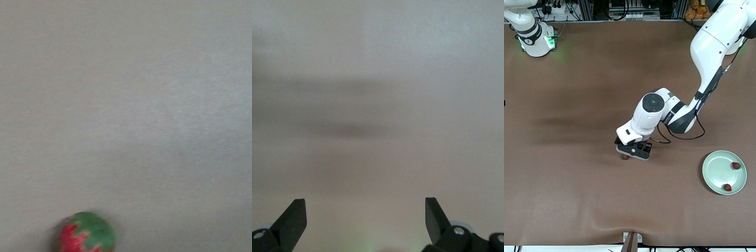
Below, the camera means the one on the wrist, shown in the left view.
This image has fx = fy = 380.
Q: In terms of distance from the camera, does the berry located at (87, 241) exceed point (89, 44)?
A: No
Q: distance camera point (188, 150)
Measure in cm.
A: Point (188, 150) is at a depth of 25 centimetres.
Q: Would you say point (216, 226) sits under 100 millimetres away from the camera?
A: No
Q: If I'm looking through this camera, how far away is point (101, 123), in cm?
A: The camera sees point (101, 123) at a depth of 24 centimetres.
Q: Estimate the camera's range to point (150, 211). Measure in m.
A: Along the camera's viewing axis, point (150, 211) is 0.24 metres out.
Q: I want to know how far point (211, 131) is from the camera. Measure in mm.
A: The distance from the camera to point (211, 131) is 259 millimetres.
